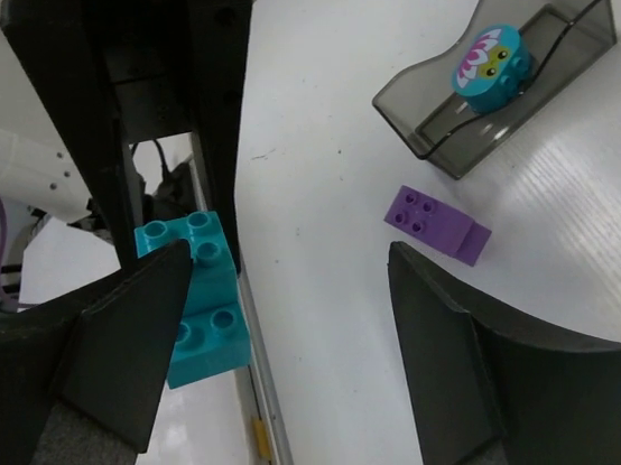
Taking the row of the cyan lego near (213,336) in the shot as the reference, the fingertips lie above it.
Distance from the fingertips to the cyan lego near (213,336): 4.1 cm.
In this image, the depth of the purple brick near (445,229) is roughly 30.5 cm.
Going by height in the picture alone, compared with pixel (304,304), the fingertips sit higher.
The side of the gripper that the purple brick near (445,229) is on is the right.
